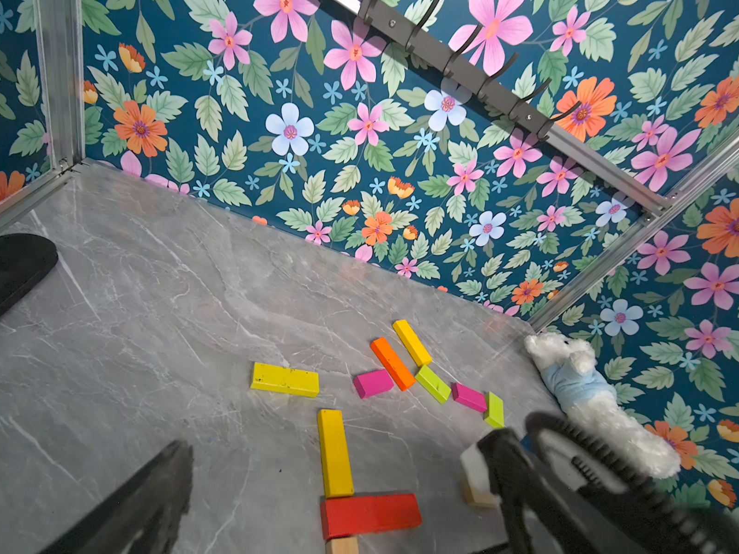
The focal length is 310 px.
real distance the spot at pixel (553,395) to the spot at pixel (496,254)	32.4 centimetres
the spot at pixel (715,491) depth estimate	59.3 centimetres
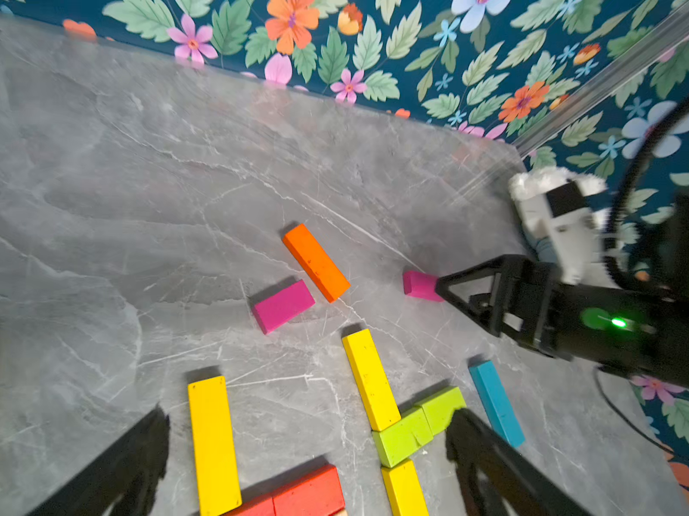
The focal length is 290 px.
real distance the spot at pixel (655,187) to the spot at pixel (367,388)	61.8 centimetres
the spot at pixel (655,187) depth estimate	55.6 centimetres
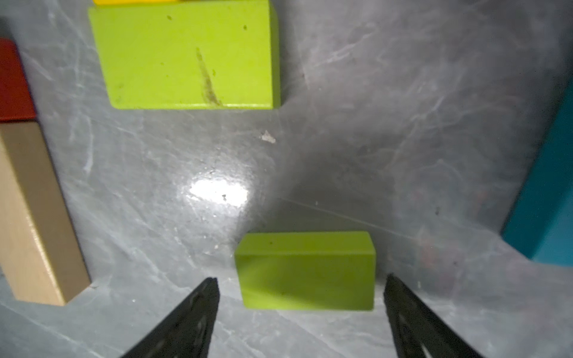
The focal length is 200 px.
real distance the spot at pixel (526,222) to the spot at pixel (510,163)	2.2 centimetres
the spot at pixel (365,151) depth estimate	8.4 centimetres
